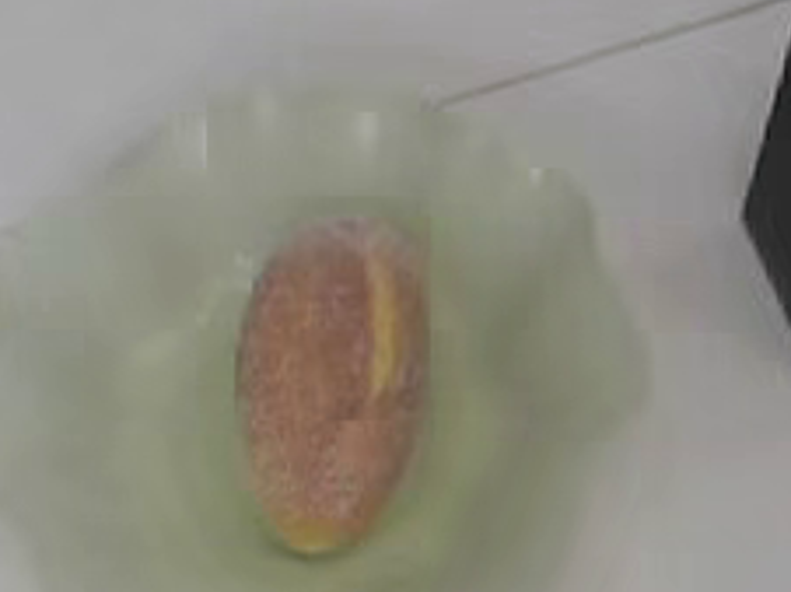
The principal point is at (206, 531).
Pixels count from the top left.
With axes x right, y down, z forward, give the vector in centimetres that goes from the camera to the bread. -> (3.9, -4.5, 53.9)
